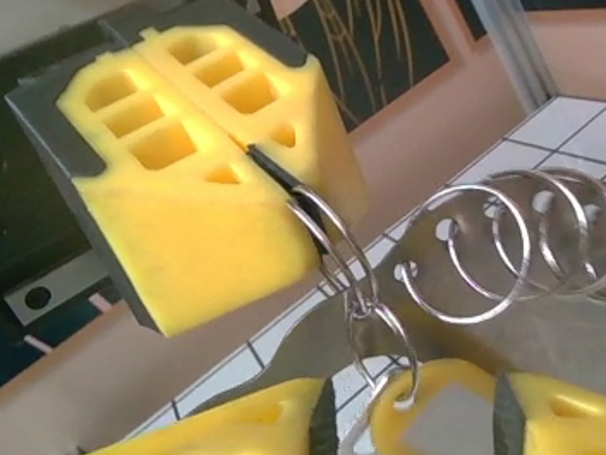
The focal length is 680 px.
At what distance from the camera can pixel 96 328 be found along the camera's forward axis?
2.619ft

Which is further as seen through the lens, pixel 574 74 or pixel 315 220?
pixel 574 74

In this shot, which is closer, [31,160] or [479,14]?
[31,160]

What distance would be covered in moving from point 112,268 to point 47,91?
37 mm

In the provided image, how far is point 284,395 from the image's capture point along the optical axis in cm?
8.6

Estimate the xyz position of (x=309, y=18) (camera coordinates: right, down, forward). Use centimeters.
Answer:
(0.8, -24.8, 79.1)

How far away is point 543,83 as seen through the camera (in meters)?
0.882

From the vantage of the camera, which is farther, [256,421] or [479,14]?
[479,14]

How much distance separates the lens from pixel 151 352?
32.44 inches

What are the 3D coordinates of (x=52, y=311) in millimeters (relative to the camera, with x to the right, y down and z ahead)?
(-63, 21, 185)

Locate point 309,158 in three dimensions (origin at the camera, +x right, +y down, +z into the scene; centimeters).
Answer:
(0.1, -1.2, 11.4)

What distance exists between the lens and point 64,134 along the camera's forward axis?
128 mm

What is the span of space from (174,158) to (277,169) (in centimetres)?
2.3

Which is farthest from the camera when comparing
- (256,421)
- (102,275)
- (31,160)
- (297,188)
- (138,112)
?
(102,275)

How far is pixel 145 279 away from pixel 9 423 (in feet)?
2.485

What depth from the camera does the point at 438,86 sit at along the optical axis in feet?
2.828

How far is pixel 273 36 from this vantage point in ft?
0.462

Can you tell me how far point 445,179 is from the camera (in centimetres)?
89.0

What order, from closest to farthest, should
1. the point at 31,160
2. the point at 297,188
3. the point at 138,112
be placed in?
the point at 297,188 < the point at 138,112 < the point at 31,160

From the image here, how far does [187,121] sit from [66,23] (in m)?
0.061

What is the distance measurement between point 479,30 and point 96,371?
24.60 inches

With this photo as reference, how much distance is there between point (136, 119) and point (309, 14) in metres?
0.697

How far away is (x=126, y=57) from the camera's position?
14.3 cm
